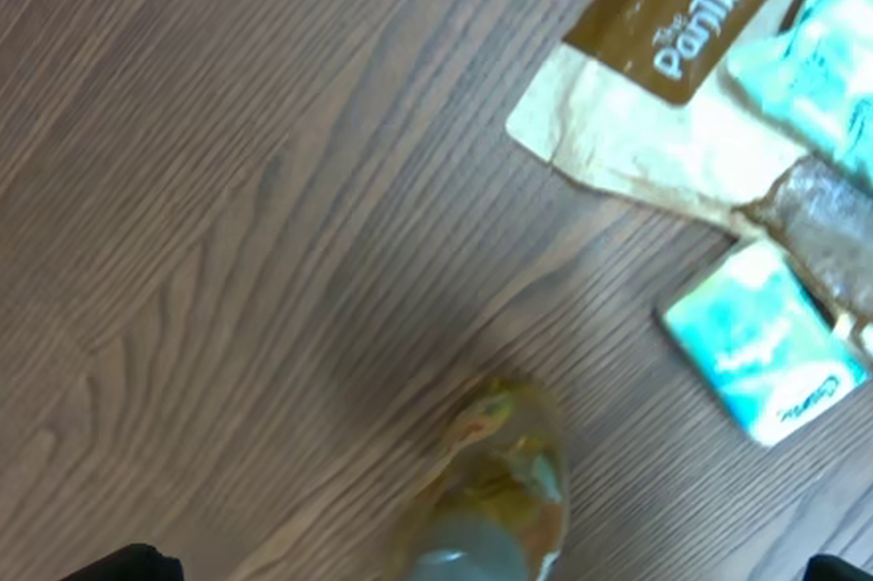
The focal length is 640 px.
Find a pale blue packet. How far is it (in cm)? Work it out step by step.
Pixel: (747, 327)
Opposite edges: (710, 273), (819, 414)
Apparent size = √((819 − 710)² + (414 − 273)²) = 178 px
True size ≈ 7.3 cm
Depth = focal length × true size / apparent size = 640 × 7.3 / 178 = 26.2 cm
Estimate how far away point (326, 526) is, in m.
0.317
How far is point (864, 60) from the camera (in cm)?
21.9
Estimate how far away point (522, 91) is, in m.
0.279
